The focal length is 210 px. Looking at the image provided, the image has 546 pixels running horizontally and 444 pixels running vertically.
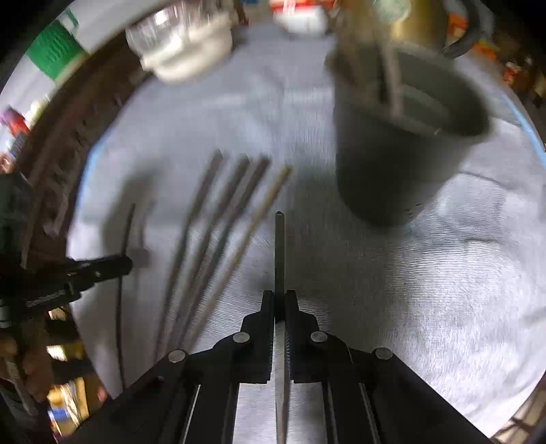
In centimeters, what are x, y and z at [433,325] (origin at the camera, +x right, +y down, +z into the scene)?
(11.4, 6.2, 11.1)

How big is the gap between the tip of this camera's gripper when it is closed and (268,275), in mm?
25

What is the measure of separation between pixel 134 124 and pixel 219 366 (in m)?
0.41

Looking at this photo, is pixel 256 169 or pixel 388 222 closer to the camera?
pixel 388 222

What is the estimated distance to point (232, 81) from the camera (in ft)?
0.76

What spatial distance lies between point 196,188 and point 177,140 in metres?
0.09

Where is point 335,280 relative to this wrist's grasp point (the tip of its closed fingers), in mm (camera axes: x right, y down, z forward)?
(39, -9, 9)

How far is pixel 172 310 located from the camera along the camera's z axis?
16.3 centimetres

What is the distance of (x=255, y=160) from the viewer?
17.9cm

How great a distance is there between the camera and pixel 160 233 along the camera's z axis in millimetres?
186

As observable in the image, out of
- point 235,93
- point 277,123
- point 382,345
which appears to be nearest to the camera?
point 382,345

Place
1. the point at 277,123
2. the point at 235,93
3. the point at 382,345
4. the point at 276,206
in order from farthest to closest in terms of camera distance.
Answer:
1. the point at 235,93
2. the point at 277,123
3. the point at 276,206
4. the point at 382,345

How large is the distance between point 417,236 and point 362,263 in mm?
48

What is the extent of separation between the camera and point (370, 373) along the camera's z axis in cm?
6.1

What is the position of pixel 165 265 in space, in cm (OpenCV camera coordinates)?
(-10.3, 2.3, 17.5)

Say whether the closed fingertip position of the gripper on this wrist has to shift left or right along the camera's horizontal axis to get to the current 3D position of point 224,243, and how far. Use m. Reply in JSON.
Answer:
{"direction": "left", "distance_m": 0.042}

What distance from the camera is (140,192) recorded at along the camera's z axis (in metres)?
0.21

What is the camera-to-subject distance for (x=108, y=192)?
23.7 cm

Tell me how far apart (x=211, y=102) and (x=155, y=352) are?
30.0 centimetres

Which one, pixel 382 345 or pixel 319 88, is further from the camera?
pixel 319 88

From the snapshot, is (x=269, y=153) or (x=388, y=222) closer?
(x=388, y=222)

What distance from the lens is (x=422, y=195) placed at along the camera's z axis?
8.0cm

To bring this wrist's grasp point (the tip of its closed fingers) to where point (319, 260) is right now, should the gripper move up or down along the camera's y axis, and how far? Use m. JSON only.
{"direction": "up", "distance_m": 0.023}

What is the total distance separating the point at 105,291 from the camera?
0.19 metres

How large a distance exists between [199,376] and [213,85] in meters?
0.34

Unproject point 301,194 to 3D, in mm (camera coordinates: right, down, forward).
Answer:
(19, -36, 160)

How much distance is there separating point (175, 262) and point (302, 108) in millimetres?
195
